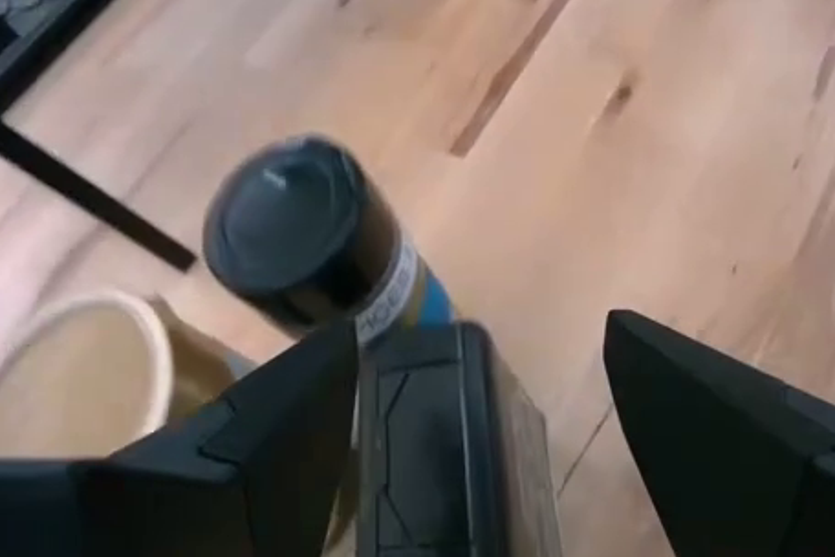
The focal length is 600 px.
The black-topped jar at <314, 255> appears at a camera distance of 0.133 meters.
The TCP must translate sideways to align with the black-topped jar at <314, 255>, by 0.035 meters left.
